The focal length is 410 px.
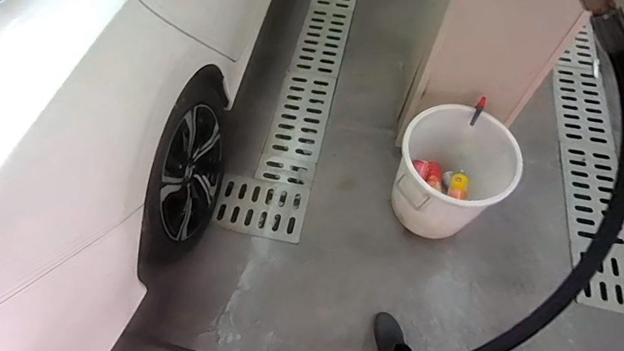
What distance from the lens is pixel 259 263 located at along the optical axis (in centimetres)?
163.5

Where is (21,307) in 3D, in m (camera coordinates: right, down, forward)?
(-0.657, 0.297, 0.925)

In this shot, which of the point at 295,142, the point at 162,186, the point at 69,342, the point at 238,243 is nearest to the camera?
the point at 69,342

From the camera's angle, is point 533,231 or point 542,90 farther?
point 542,90

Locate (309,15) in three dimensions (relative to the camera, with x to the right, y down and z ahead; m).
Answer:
(-0.017, -0.919, 2.349)

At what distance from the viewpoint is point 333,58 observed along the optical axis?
7.289 ft

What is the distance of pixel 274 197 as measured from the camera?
5.768 feet

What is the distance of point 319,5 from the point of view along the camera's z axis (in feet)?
7.91

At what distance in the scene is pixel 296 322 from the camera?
4.984ft

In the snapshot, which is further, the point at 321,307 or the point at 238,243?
the point at 238,243

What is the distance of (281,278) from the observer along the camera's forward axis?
157.3 centimetres

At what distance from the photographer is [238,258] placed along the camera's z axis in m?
1.67

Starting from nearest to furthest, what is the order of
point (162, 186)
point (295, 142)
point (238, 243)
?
point (162, 186) < point (238, 243) < point (295, 142)

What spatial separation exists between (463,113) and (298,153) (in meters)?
0.76

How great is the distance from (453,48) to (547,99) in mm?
824

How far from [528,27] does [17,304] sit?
157.8 cm

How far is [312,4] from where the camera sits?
94.87 inches

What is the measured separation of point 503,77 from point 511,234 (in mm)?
599

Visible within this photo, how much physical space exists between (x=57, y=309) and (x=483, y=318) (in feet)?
4.79

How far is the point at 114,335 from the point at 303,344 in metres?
0.65

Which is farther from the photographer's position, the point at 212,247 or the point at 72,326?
the point at 212,247

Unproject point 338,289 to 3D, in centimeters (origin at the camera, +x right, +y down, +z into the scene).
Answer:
(9.9, 43.0, 154.0)

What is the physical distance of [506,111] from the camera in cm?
156.1
